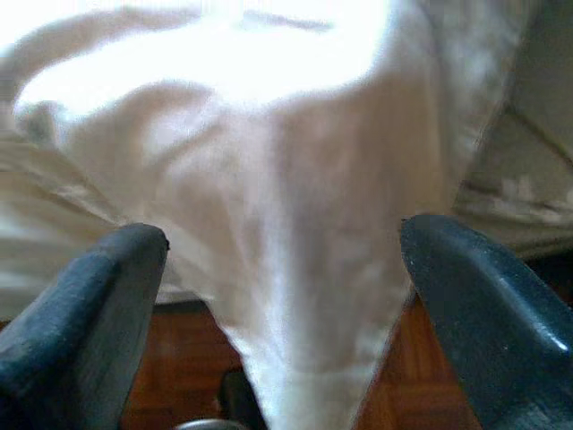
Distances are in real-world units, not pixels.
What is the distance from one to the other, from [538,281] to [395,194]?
0.085m

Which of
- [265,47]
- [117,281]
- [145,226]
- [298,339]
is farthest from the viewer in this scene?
[298,339]

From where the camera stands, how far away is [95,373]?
0.062 metres

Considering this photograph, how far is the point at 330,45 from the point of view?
0.403ft

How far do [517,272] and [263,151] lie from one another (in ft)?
0.294

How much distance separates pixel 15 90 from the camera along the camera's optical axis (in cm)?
17.9

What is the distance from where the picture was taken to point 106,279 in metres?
0.066

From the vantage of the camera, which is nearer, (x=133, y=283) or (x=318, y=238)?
(x=133, y=283)

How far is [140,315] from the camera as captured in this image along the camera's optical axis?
0.268 ft

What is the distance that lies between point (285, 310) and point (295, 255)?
2.5 centimetres

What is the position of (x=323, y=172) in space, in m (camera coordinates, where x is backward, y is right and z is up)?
(-0.131, 0.014, 0.014)

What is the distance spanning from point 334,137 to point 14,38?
0.154 metres

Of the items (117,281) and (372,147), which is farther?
(372,147)

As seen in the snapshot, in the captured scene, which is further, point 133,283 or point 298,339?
point 298,339

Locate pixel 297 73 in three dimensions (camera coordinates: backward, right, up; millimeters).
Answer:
(-123, 5, 47)

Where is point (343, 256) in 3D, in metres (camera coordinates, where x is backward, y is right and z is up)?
(-0.147, 0.024, -0.019)

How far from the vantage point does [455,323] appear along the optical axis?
7.7 cm

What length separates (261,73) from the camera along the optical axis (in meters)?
0.126

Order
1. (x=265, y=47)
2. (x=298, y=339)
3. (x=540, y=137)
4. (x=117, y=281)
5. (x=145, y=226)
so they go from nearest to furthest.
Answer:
(x=117, y=281) < (x=145, y=226) < (x=265, y=47) < (x=298, y=339) < (x=540, y=137)

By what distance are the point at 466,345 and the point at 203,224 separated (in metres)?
0.119

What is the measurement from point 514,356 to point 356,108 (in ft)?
0.295

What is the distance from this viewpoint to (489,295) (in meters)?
0.066

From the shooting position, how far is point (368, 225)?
14.5 cm
